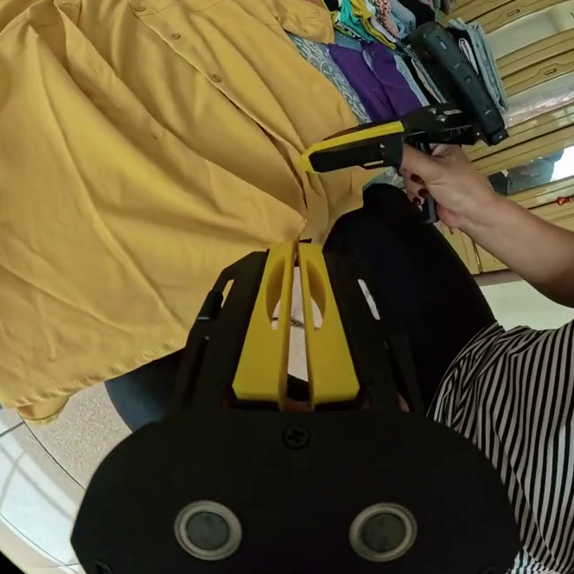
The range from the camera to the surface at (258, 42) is 28 cm.
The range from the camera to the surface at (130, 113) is 19 cm.
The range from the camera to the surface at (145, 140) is 20 cm.
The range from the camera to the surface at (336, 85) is 42 cm.
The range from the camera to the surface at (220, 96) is 25 cm.
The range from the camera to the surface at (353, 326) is 8 cm.
